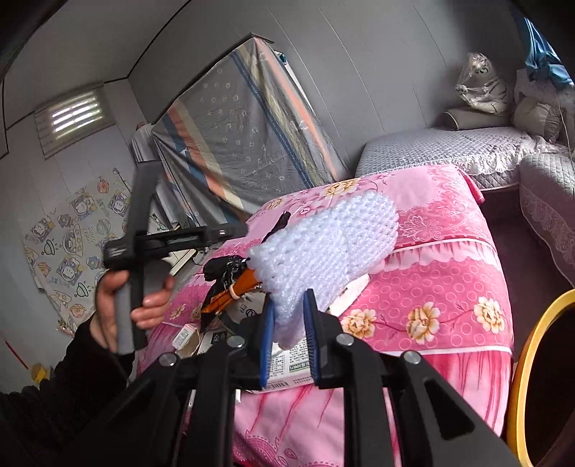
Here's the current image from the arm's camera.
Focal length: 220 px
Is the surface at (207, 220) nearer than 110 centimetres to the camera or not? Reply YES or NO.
NO
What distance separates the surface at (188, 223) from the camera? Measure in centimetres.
240.1 centimetres
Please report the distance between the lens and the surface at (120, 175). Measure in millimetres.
1972 millimetres
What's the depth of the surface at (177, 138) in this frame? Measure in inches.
68.8 inches
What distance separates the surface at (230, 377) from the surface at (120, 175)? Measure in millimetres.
2876 millimetres
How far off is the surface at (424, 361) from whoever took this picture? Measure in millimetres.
62 millimetres
